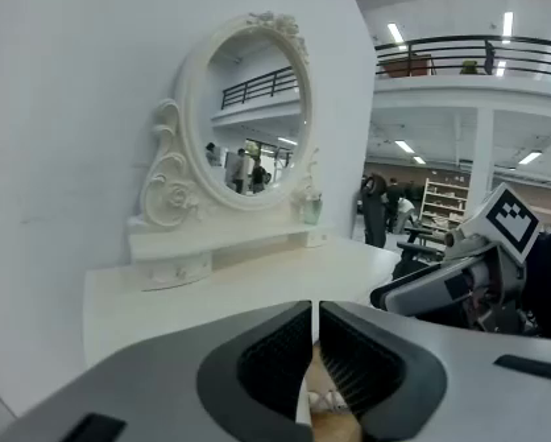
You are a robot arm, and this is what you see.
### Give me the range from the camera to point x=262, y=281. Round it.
Its depth is about 52 centimetres.

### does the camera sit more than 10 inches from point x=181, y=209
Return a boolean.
true

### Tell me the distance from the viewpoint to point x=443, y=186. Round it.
About 450 centimetres.

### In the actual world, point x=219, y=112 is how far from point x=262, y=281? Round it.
49 centimetres

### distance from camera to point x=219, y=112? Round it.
Depth: 55 centimetres.

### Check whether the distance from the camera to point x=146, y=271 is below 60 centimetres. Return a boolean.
true

